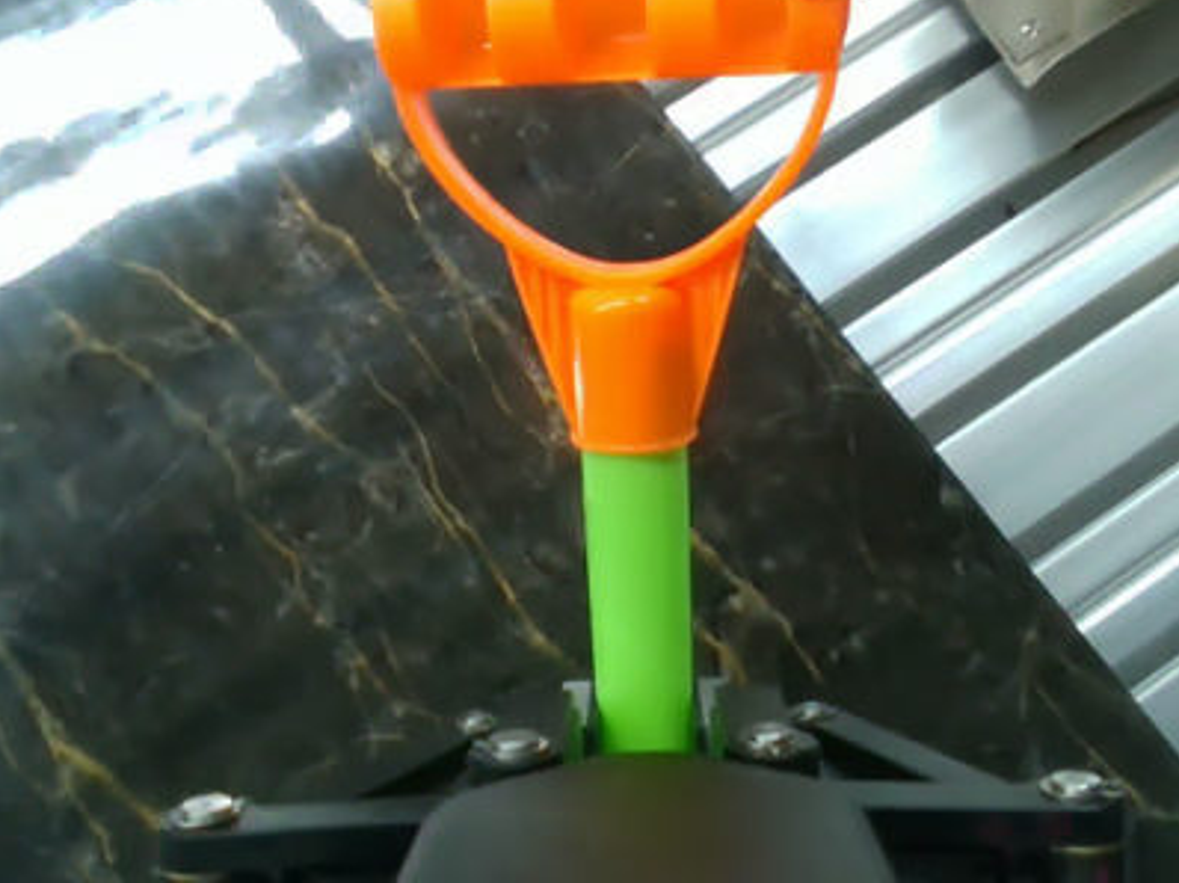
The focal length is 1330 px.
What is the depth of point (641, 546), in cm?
15.0
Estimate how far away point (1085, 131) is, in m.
0.38
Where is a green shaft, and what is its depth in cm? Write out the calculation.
Location: (641, 674)
Edges: (589, 603), (687, 601)
Size in pixels = √((687 − 589)² + (603 − 601)²) = 98 px
Real size ≈ 1.1 cm
Depth = focal length × real size ÷ size in pixels = 1330 × 1.1 ÷ 98 = 14.9 cm
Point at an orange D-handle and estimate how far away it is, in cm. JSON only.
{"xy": [700, 4], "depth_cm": 14.1}
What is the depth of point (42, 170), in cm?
36.3
